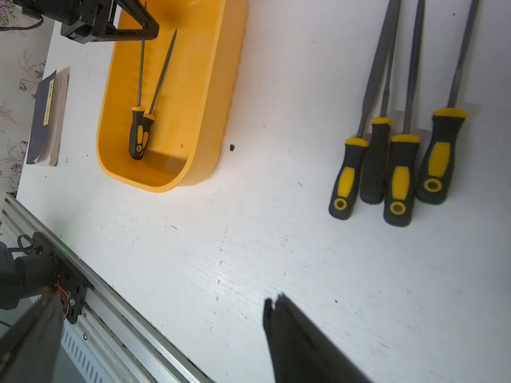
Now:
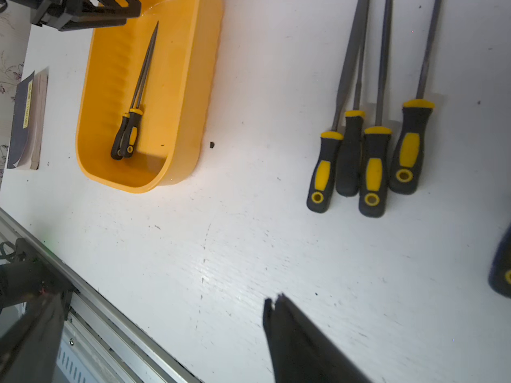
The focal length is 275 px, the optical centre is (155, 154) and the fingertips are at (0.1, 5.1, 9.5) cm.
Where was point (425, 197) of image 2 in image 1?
[454, 208]
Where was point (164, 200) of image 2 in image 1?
[181, 200]
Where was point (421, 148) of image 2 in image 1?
[451, 158]
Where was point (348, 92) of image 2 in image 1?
[375, 99]
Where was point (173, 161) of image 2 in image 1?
[194, 163]
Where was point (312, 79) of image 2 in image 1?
[338, 85]
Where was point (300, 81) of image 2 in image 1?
[324, 86]
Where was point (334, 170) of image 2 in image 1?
[358, 177]
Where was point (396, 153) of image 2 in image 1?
[425, 163]
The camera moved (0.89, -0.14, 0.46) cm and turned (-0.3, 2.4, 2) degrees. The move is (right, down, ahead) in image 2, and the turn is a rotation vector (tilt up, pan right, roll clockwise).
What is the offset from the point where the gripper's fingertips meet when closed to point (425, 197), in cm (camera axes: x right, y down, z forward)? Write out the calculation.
Same point in image 1: (454, 208)
Lens distortion: small
With the camera's turn undone = (454, 208) rotated by (0.3, -2.4, -2) degrees = (431, 194)
Parallax in x = 431 - 425 = 6 px, too small to triangulate
Depth ≈ 18.7 cm
Right of the camera ≈ 18.4 cm
Down from the camera ≈ 2.7 cm
From the fingertips = (right, down, depth) - fingertips = (18.4, 2.7, 18.7) - (0.1, 5.1, 9.5) = (18.3, -2.4, 9.2) cm
Between the fingers? no
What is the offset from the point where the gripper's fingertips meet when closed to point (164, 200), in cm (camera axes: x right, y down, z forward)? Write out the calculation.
Same point in image 1: (181, 200)
Lens distortion: small
With the camera's turn undone = (181, 200) rotated by (0.3, -2.4, -2) degrees = (171, 198)
Parallax in x = 171 - 164 = 7 px, too small to triangulate
Depth ≈ 32.7 cm
Right of the camera ≈ 1.0 cm
Down from the camera ≈ 5.1 cm
From the fingertips = (right, down, depth) - fingertips = (1.0, 5.1, 32.7) - (0.1, 5.1, 9.5) = (0.9, 0.0, 23.2) cm
Between the fingers? no
